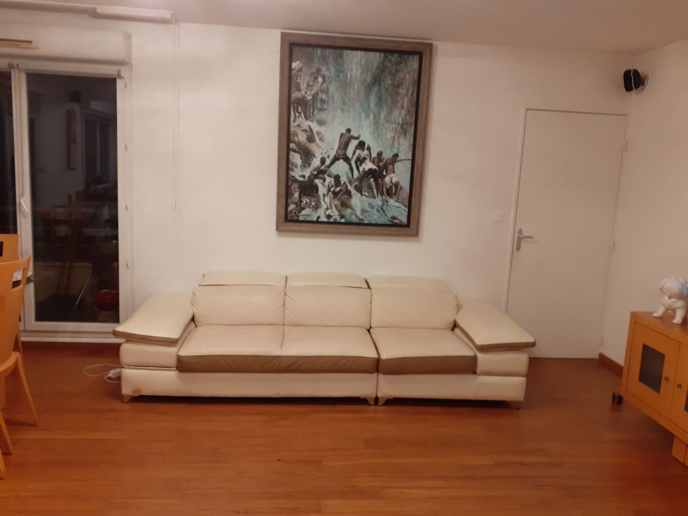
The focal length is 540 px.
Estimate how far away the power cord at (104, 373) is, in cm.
380.5
